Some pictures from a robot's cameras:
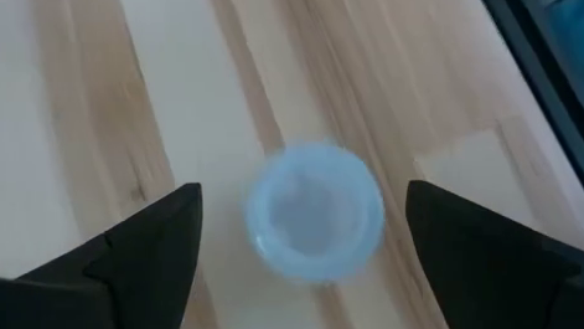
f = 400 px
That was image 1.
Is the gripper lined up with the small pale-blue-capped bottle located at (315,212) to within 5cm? yes
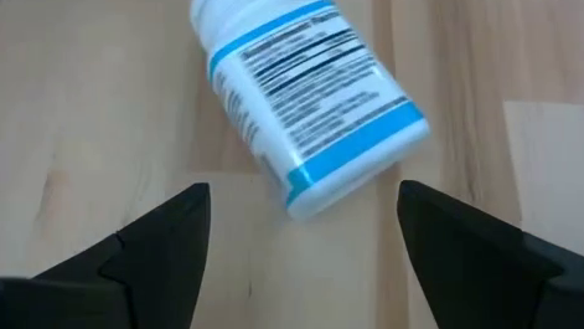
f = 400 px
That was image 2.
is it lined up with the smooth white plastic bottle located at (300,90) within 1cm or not no
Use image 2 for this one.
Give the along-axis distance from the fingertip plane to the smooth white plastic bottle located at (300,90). ~1.7cm
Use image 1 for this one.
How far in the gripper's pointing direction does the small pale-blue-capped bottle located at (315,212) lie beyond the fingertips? ~2.9cm
